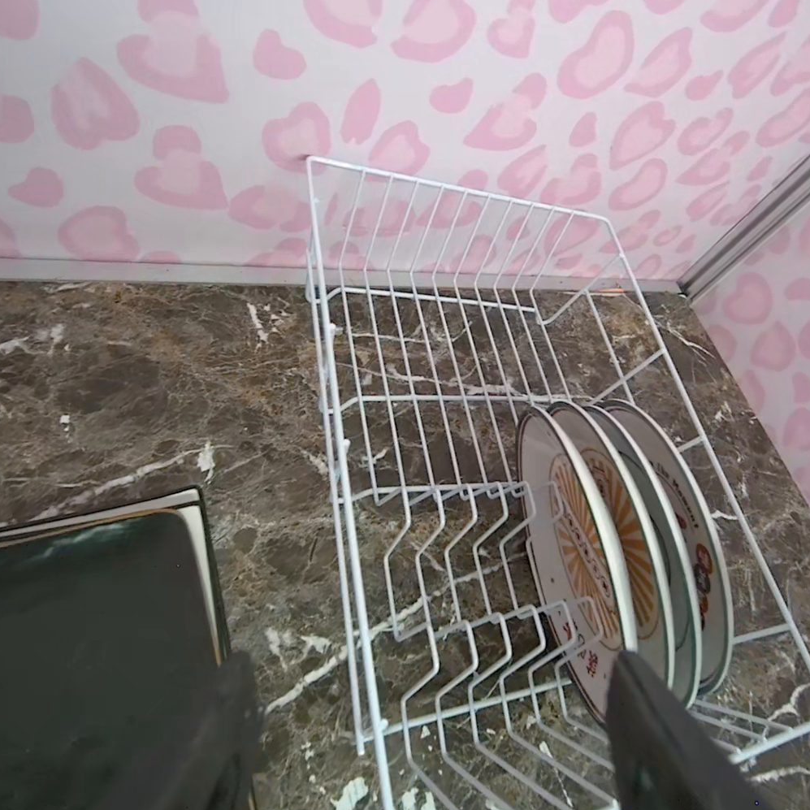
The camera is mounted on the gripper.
<question>lateral delta fingertips to the plate seen at (669, 466)
I need it in mm. Roughly is fine. Tell me briefly.</question>
<answer>About 156 mm right, I think.</answer>
<question>How far does the hand have to reach forward to get level with the plate seen at (669, 466) (mm)? Roughly is fine. Tell me briefly.</question>
<answer>Estimated 220 mm.</answer>
